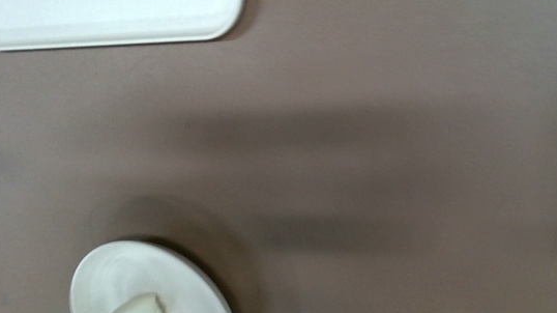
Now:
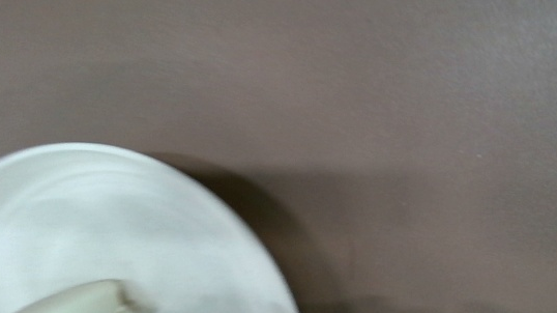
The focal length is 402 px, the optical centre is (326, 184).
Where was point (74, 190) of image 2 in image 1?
[131, 253]
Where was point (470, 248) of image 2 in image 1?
[309, 283]
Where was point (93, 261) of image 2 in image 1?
[144, 284]
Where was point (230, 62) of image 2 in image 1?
[193, 196]
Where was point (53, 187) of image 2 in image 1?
[122, 252]
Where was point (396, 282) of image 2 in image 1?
[279, 297]
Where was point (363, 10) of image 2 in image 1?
[248, 176]
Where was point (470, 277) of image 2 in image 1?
[311, 296]
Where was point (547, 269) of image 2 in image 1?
[344, 294]
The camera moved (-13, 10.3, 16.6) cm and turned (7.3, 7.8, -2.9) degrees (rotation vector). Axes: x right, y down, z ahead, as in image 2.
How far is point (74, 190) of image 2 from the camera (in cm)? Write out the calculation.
Match in image 1: (131, 253)
Lens distortion: small
Without the rotation = (131, 253) rotated by (-7.3, -7.8, 2.9) degrees = (45, 303)
Shift in y = 303 − 190 = 113 px
Pixels from centre = 303 − 184 = 119 px
Depth = (focal length × move down − pixels from centre × move ahead) / shift = (402 × 10.3 − 119 × 16.6) / 113 = (4140.6 − 1975.4) / 113 = 2165.2 / 113 = 19.2 cm
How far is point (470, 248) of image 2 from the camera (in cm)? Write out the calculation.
Match in image 1: (309, 283)
Lens distortion: small
Without the rotation = (309, 283) rotated by (-7.3, -7.8, 2.9) degrees = (245, 339)
Shift in x = 245 − 470 = -225 px
Pixels from centre = 245 − 326 = -81 px
Depth = (focal length × move right − pixels from centre × move ahead) / shift = (402 × (-13) − (-81) × 16.6) / (-225) = (-5226 − (-1344.6)) / (-225) = -3881.4 / (-225) = 17.3 cm
